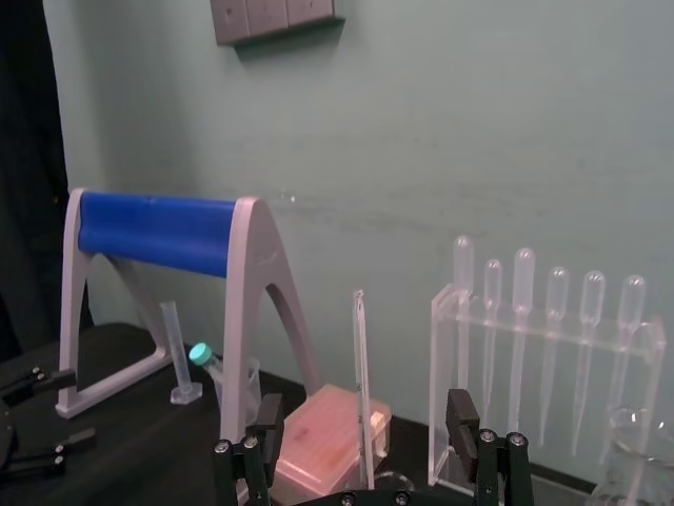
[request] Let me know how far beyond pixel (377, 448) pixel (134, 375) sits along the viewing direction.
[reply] 18.0 centimeters
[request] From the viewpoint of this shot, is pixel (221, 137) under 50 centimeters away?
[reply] no
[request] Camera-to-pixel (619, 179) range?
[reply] 51.3 centimeters
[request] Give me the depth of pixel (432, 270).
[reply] 69.5 centimeters
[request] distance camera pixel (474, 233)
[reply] 63.8 centimeters
